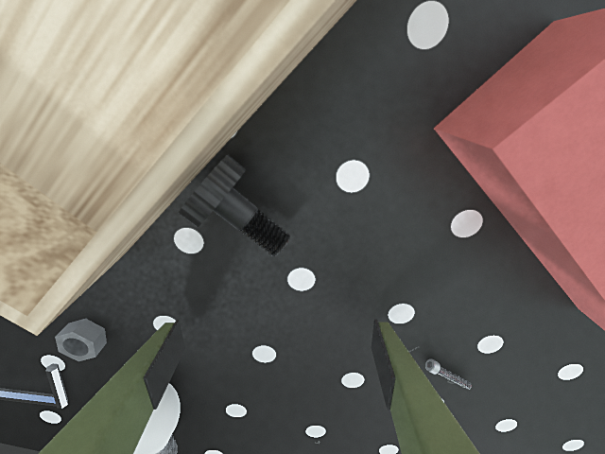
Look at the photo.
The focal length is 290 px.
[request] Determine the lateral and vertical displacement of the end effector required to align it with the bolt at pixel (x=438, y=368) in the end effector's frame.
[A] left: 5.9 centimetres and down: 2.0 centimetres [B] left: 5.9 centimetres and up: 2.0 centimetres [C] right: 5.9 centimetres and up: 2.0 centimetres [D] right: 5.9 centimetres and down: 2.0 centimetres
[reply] D
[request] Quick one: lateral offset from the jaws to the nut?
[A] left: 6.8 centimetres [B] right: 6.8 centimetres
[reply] A
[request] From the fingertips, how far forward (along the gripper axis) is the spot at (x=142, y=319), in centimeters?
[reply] 0.8 centimetres.
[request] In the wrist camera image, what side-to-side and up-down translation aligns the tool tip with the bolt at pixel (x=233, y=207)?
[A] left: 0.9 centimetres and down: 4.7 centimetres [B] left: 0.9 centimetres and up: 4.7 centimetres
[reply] B
